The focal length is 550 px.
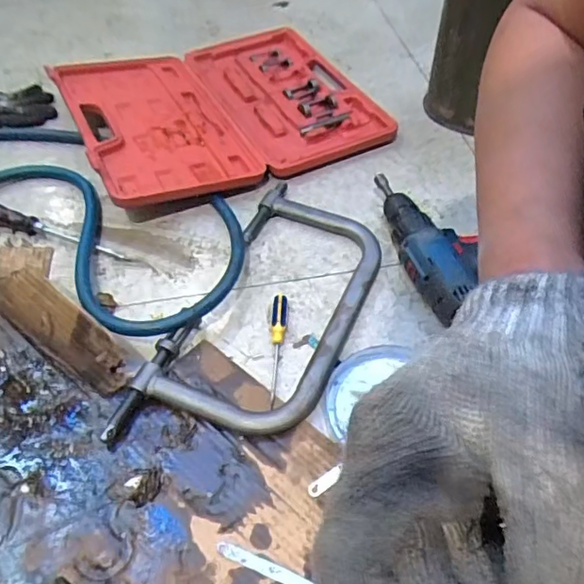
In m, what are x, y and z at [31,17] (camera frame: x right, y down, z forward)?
(-0.495, -0.522, 1.037)

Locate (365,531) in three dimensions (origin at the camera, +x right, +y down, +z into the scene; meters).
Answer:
(0.022, 0.072, 0.164)

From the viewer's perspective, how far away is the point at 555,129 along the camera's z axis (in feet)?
0.897

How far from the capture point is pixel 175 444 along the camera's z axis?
485mm

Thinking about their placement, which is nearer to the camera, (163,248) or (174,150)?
(163,248)

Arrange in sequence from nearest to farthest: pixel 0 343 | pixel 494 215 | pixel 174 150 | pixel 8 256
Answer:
1. pixel 494 215
2. pixel 0 343
3. pixel 8 256
4. pixel 174 150

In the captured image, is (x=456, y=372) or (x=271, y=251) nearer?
(x=456, y=372)

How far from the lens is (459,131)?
80.0 cm

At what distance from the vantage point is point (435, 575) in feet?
0.571

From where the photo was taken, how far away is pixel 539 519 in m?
0.151

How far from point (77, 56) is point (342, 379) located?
75.5 centimetres

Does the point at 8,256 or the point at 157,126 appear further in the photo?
the point at 157,126

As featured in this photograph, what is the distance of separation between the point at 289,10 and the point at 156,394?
87.3 cm

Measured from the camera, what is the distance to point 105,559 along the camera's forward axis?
0.426 metres

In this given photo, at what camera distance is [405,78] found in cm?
90.0

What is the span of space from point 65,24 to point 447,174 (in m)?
0.796

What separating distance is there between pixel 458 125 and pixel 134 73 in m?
0.486

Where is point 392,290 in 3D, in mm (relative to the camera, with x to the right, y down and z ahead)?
(111, -2, 603)

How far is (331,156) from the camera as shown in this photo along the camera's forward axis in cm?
73.0

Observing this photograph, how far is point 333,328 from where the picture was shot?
0.540 metres

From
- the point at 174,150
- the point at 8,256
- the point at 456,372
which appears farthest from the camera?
the point at 174,150

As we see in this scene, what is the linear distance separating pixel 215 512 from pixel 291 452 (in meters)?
0.080

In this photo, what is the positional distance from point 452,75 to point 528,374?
0.664 meters
